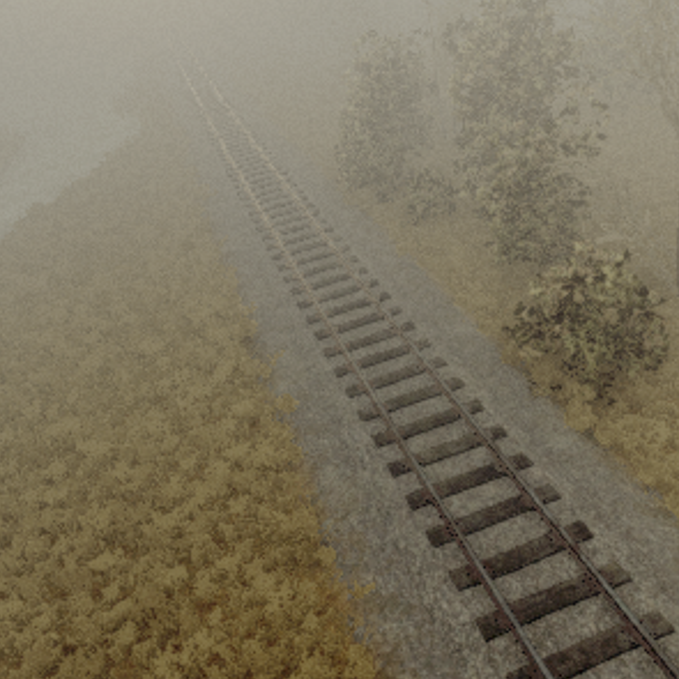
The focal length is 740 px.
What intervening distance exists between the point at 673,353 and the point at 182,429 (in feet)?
39.0

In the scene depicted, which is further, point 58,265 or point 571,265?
point 58,265

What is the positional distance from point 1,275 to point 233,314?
42.2ft

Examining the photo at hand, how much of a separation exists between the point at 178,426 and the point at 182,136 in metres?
28.3

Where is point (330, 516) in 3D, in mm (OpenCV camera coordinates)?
(-182, 3358, 14617)

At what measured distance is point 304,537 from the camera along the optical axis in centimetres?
1453

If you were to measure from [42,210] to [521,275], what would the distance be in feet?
82.3

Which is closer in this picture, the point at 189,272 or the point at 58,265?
the point at 189,272

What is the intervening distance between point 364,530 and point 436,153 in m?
22.3

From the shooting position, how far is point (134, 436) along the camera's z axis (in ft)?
61.6

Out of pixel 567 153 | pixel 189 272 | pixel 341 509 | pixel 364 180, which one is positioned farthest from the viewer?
pixel 364 180

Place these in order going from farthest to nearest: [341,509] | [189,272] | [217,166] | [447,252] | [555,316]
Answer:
[217,166]
[189,272]
[447,252]
[555,316]
[341,509]

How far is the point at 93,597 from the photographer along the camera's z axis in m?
14.8

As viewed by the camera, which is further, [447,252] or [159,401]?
[447,252]

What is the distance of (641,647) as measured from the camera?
10960 mm

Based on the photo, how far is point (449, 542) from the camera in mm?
13224

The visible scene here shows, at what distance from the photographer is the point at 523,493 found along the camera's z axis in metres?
13.7

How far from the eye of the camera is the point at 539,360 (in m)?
16.9

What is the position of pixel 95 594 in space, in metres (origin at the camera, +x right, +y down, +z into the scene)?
(-4.75, 4.89, 14.79)

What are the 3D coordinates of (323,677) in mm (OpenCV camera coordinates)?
(-253, 5161, 11892)

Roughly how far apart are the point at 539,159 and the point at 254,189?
15.5 meters
